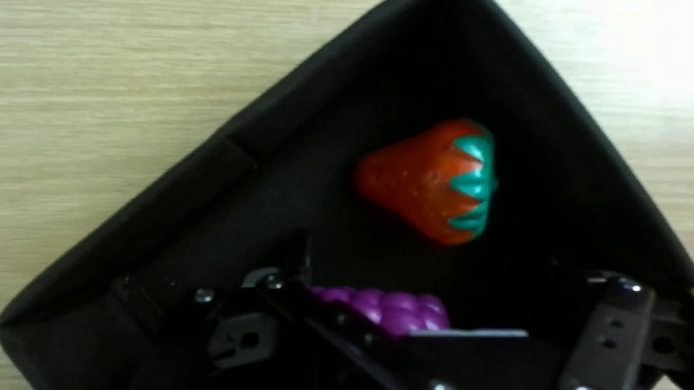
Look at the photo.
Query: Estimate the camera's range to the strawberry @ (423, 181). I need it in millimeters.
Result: 139 millimeters
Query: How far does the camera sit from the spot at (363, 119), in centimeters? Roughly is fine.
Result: 17 centimeters
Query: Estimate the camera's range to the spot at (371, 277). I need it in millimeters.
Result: 175 millimeters
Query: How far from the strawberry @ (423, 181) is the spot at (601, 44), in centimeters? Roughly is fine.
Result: 12 centimeters
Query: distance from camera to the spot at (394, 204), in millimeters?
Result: 150 millimeters
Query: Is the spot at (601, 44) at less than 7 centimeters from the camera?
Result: No
